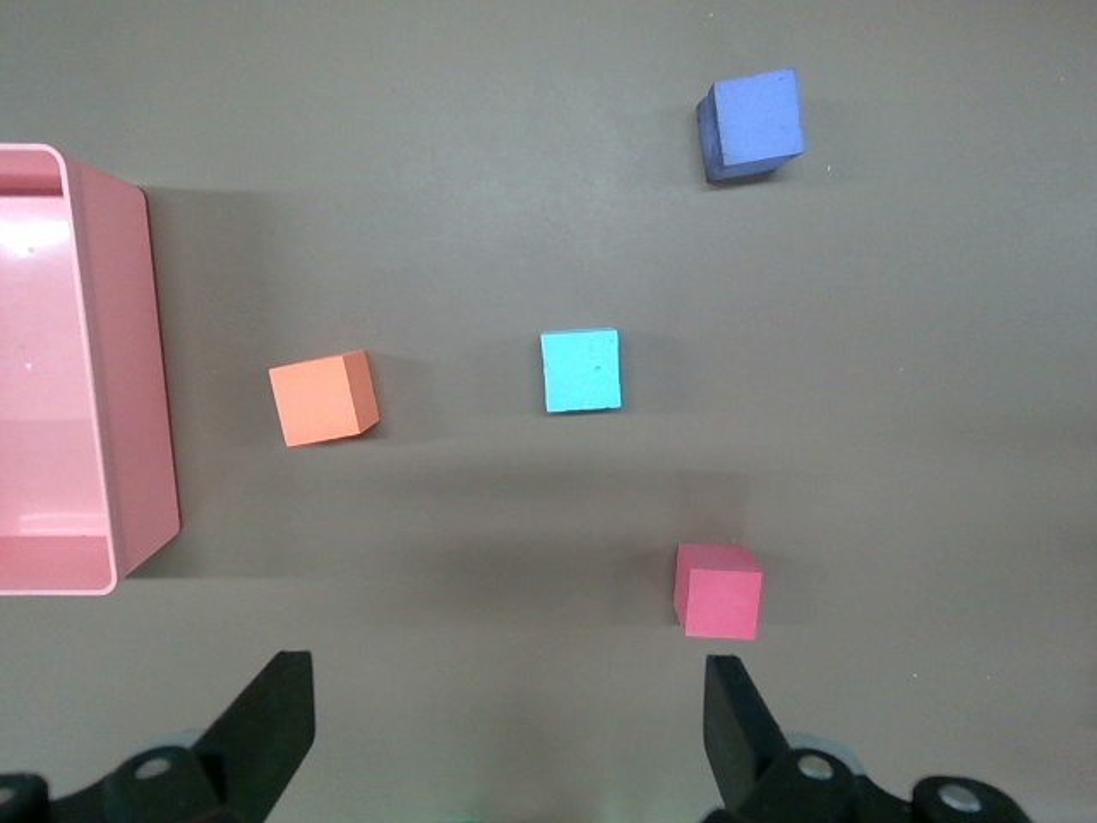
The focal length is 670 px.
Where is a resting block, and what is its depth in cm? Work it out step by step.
Pixel: (748, 115)
Edges: (700, 133), (800, 117)
Span in the image = √((800 − 700)² + (133 − 117)²) = 101 px
Real span ≈ 7.3 cm
Distance from the camera = focal length × real span / span in the image = 670 × 7.3 / 101 = 48.4 cm
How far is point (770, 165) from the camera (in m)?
0.508
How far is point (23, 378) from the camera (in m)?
0.566
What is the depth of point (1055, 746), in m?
0.619
